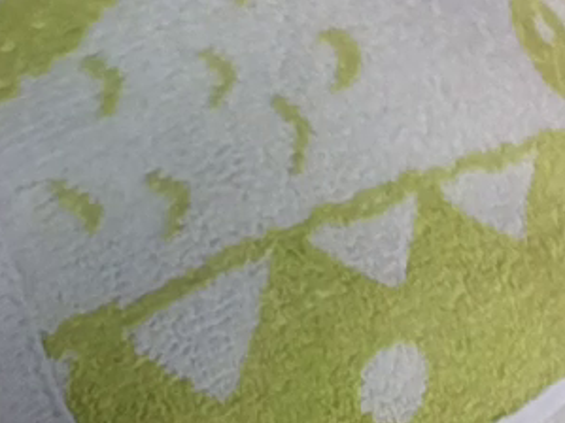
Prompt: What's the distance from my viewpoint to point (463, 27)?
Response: 12.9 cm

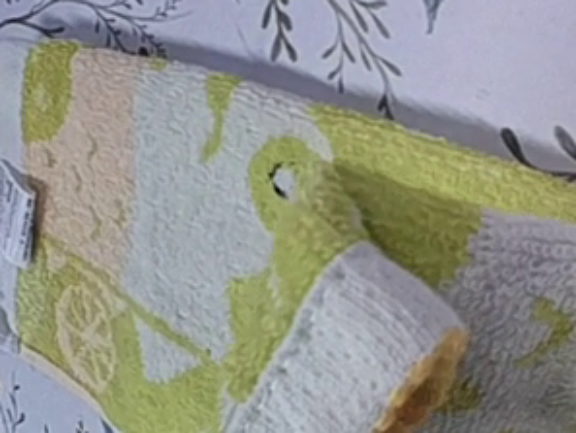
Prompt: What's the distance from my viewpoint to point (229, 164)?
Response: 16.3 cm

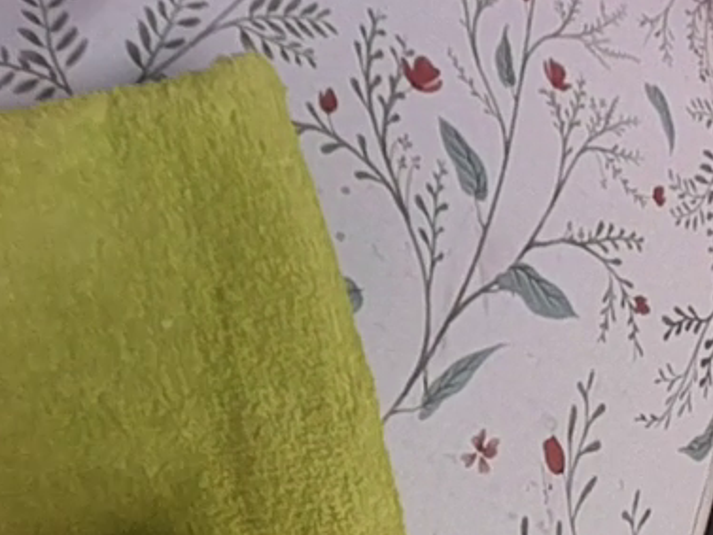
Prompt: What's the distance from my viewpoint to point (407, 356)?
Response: 14.8 cm

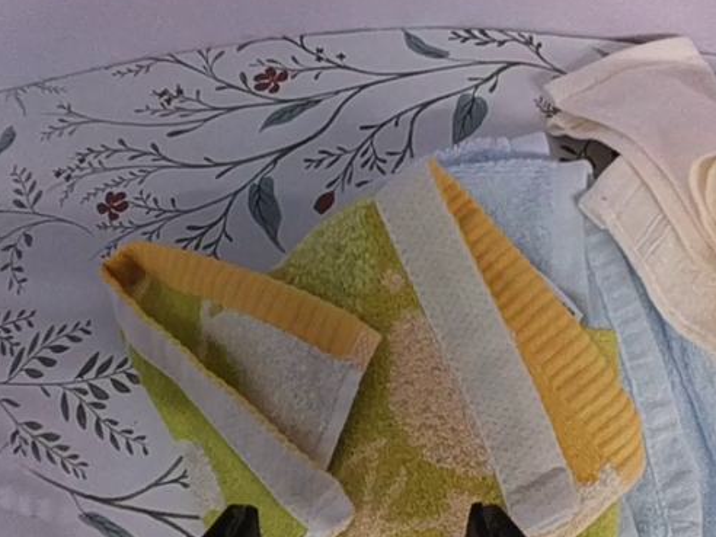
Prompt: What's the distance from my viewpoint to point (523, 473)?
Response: 12.1 cm

